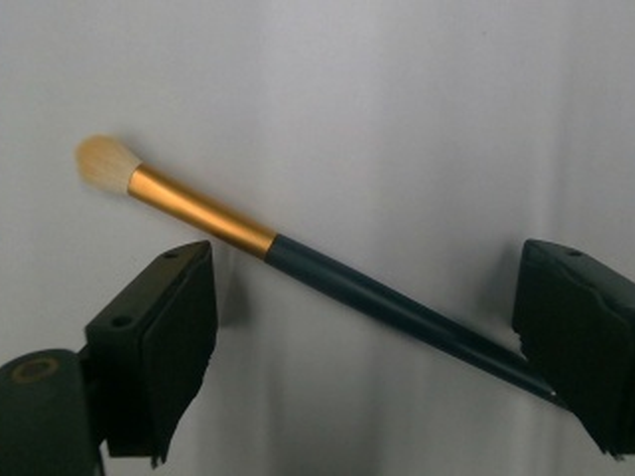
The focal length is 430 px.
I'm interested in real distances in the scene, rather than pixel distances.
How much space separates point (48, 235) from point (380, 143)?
0.275 feet

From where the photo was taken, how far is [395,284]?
103mm

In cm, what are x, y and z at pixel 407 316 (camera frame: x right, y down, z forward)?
(2.1, 1.8, 9.9)

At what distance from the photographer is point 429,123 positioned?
10.0 centimetres

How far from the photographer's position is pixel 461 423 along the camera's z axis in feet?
0.346

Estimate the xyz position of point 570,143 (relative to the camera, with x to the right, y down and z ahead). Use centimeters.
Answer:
(5.9, -2.2, 9.9)

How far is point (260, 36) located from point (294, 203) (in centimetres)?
4.0

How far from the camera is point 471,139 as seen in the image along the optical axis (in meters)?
0.100

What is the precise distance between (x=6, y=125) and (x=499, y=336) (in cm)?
12.9

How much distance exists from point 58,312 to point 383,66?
10.0 centimetres

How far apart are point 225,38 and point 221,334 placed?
7.1 cm

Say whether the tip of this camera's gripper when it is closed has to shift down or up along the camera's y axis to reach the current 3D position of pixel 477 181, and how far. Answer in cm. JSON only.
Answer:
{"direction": "up", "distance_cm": 2.0}

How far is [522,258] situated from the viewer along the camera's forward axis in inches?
3.45

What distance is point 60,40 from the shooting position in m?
0.103

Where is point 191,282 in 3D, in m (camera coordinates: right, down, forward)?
(-0.022, 0.008, 0.077)

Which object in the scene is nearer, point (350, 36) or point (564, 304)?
point (564, 304)

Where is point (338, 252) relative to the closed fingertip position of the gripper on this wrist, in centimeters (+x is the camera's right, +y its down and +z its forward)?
(-0.6, -0.3, -0.9)

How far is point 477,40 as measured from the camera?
0.321ft

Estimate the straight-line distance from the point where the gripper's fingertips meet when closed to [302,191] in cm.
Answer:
2.5

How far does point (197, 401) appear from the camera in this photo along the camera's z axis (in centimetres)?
10.9

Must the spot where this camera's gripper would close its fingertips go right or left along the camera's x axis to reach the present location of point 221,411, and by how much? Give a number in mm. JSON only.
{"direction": "left", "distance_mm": 35}

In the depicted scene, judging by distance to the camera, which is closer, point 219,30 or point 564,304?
point 564,304

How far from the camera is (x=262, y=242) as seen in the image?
0.318ft

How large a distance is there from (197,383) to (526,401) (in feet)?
0.258
